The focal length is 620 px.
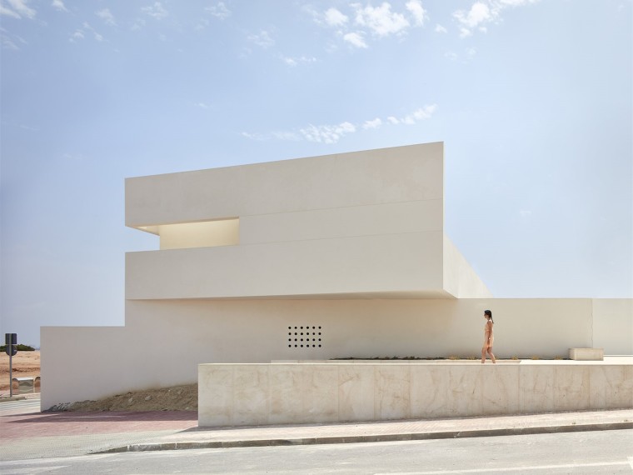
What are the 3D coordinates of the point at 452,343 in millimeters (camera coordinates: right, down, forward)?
(4794, 3739, 21719)

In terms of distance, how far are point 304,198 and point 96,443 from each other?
10.6 m

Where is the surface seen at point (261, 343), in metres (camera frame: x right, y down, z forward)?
(-2.00, 3.90, 22.66)

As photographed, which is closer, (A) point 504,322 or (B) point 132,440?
(B) point 132,440

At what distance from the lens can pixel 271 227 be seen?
21.1m

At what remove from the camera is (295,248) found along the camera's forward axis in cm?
2067

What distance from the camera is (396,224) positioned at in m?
19.5

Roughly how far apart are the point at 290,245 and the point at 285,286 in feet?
4.53

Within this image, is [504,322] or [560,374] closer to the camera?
[560,374]

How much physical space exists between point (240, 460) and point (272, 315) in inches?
524

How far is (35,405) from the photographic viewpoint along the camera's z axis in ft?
84.6

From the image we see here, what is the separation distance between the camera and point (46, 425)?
1783 centimetres

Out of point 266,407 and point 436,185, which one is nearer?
point 266,407

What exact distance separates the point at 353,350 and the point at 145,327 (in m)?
7.89

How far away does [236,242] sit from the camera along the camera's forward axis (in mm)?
23312

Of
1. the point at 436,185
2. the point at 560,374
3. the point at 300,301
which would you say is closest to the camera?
the point at 560,374

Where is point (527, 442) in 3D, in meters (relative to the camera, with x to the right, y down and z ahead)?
(3.27, 3.18, 9.56)

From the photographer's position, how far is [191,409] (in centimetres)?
2028

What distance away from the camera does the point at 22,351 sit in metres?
67.0

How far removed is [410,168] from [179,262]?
9064mm

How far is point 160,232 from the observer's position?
24.7 metres

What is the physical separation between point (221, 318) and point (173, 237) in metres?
3.89

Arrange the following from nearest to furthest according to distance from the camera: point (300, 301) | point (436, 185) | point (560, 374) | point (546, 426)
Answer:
1. point (546, 426)
2. point (560, 374)
3. point (436, 185)
4. point (300, 301)
